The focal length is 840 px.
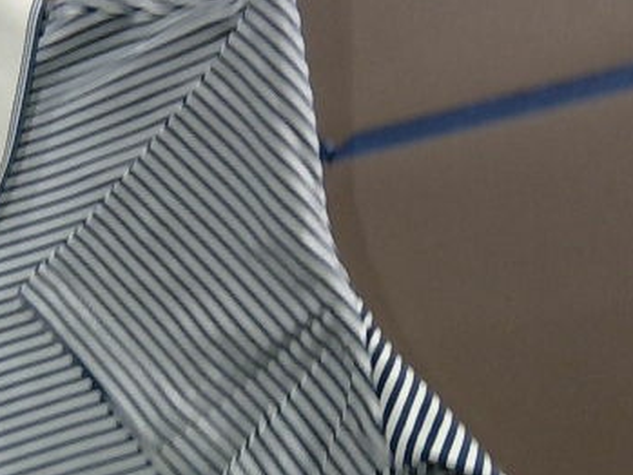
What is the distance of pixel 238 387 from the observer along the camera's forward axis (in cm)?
33.3

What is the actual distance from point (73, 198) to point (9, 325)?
64 mm

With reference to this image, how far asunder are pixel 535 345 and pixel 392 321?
5.3 cm

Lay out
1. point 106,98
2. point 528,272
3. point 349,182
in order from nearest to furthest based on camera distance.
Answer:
point 528,272 < point 349,182 < point 106,98

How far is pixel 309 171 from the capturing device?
33.8 cm

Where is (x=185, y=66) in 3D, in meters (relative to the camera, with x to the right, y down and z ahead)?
(-0.057, -0.075, 0.367)

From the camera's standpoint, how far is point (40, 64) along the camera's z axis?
1.269 feet

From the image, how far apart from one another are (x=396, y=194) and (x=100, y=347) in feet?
0.463

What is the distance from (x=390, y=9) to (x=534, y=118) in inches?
2.91

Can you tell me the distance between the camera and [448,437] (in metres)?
0.304

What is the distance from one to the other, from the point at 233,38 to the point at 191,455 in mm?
174

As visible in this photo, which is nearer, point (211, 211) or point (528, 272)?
point (528, 272)

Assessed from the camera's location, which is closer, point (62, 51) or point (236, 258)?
point (236, 258)

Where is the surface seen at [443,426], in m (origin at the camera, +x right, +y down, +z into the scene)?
(0.046, 0.069, 0.306)

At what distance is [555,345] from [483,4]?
0.136 metres

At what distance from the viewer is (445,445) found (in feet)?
0.995

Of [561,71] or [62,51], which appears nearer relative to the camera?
[561,71]

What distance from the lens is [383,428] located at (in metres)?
0.310

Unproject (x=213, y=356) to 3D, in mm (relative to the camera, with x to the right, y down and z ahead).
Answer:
(-42, 49, 338)

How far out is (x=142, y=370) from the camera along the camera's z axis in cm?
34.6

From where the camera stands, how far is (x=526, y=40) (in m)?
0.335

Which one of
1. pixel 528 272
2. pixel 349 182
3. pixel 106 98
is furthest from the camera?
pixel 106 98

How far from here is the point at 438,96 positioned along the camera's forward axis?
339 mm
